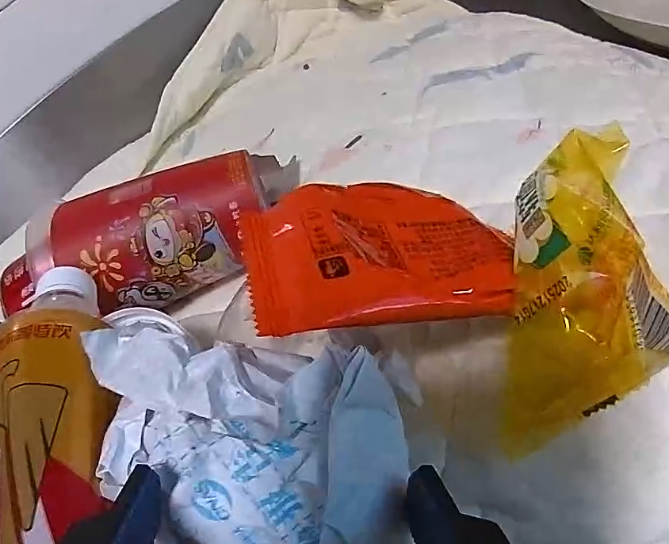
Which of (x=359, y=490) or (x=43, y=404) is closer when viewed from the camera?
(x=359, y=490)

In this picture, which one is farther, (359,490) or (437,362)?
(437,362)

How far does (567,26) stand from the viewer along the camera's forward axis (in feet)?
1.16

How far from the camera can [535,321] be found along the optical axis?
130mm

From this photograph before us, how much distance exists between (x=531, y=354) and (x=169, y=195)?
0.549ft

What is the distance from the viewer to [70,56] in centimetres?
40.6

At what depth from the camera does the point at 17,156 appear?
400mm

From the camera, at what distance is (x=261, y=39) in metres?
0.46

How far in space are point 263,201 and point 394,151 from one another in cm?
9.6

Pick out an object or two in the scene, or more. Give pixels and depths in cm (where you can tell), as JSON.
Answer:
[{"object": "orange foil sachet", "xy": [369, 260], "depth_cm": 13.4}, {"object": "yellow clear plastic packet", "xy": [583, 304]}]

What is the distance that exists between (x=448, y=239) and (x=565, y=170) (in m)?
0.04

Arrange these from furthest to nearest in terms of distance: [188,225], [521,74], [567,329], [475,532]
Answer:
[521,74] > [188,225] > [567,329] > [475,532]

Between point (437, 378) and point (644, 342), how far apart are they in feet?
0.25

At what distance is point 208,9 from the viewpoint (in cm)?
45.5

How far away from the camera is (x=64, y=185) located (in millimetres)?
438

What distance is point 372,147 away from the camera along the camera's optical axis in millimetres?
293

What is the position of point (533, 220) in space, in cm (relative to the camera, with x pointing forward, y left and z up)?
(13.0, -5.6, 1.6)

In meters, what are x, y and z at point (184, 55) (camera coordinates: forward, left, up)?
(0.461, 0.148, 0.232)
